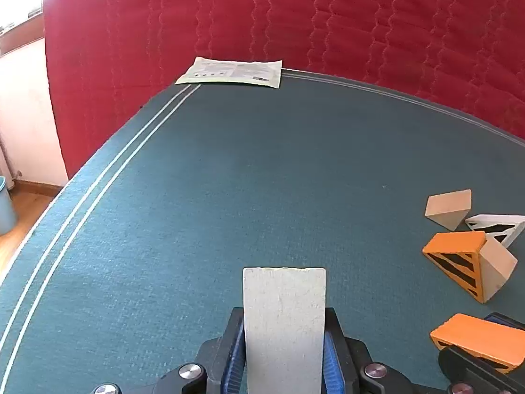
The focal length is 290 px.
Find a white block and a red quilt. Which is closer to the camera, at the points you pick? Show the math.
White block: at (283, 301), depth ≈ 10.2 cm
Red quilt: at (484, 48), depth ≈ 34.1 cm
Comparison: 10.2 < 34.1
Closer: white block
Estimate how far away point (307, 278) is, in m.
0.102
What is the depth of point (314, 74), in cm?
42.0
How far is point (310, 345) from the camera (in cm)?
10.4
